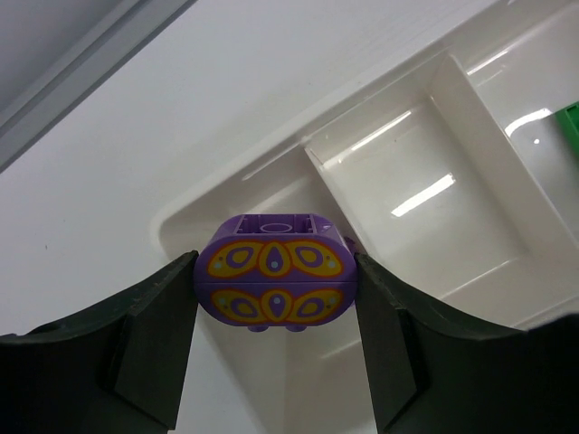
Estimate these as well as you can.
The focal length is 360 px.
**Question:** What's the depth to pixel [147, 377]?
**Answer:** 9.2 cm.

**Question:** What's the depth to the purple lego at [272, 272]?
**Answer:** 12.2 cm.

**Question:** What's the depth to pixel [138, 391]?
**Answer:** 8.7 cm.

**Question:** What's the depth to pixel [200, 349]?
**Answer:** 27.5 cm.

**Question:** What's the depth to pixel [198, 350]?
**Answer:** 27.5 cm.

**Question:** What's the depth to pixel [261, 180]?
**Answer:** 20.4 cm.

